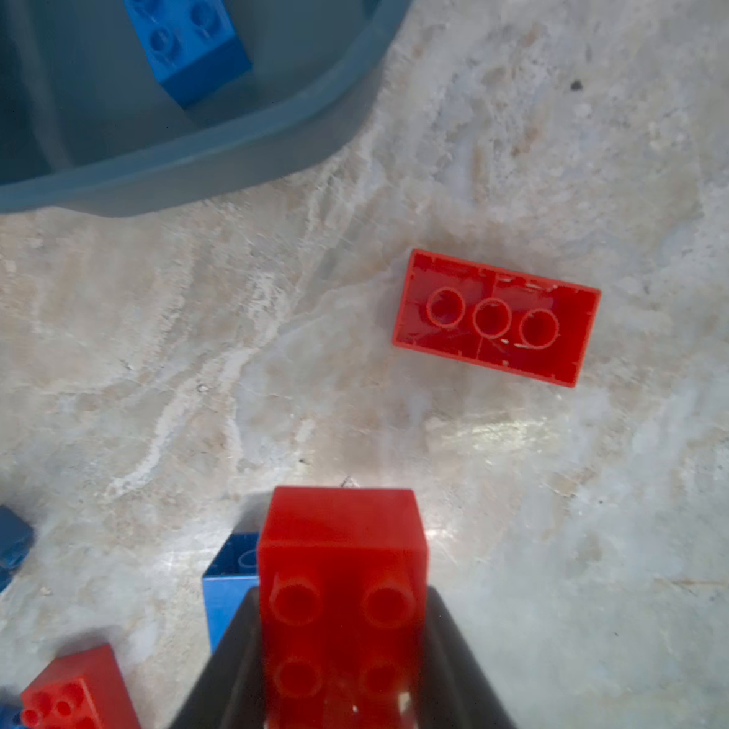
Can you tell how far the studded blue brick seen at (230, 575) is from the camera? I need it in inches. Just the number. 6.1
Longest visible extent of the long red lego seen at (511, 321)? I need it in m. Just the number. 0.065
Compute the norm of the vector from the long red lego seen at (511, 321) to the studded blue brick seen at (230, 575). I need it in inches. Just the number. 5.3
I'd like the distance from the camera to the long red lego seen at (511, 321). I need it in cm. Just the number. 14.8
